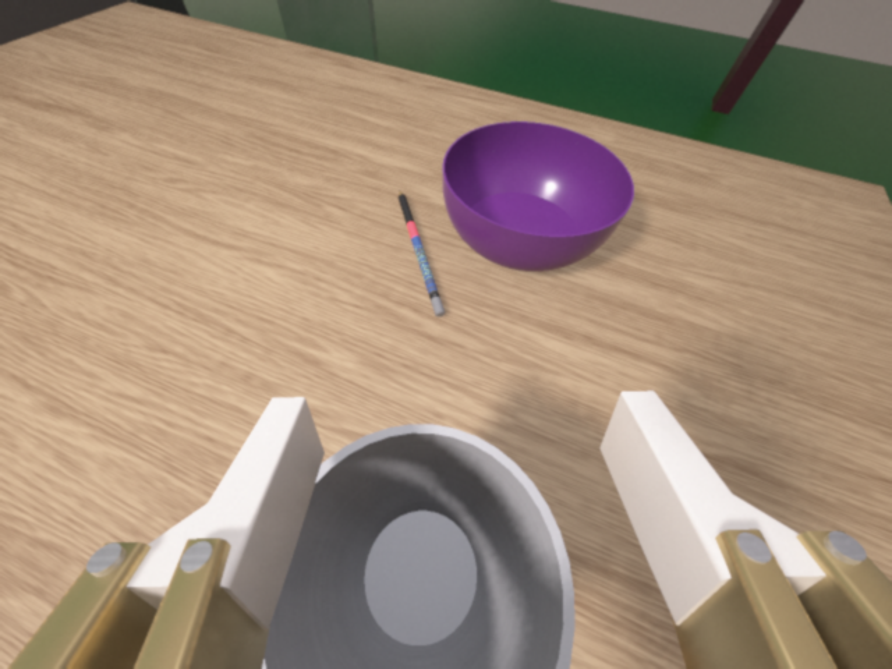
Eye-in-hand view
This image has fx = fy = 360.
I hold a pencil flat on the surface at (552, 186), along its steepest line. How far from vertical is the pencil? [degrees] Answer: Roughly 37°
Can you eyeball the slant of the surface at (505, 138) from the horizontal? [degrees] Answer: Roughly 85°
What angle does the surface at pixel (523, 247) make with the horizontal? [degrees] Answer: Roughly 86°
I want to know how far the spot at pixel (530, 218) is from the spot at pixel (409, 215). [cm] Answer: Roughly 10.8 cm
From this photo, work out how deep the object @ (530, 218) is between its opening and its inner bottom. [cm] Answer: Roughly 5.4 cm
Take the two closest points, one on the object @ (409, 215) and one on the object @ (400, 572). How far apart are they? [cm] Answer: Roughly 12.2 cm
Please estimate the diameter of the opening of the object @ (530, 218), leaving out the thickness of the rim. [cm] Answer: Roughly 14.0 cm
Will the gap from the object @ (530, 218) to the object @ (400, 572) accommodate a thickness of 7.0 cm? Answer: Yes
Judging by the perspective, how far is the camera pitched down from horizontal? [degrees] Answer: Roughly 57°
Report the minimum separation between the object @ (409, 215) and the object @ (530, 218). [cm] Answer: Roughly 2.9 cm
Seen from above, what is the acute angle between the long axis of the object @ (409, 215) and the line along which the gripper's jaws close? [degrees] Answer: Roughly 75°
